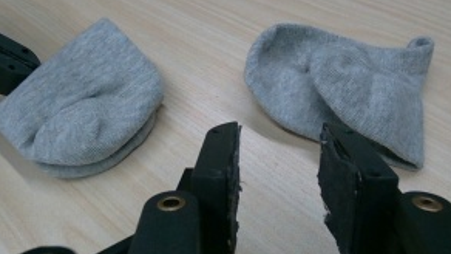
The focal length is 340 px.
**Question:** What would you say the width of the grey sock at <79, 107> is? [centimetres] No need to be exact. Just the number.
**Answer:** 8

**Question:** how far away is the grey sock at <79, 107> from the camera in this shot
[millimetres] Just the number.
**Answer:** 173

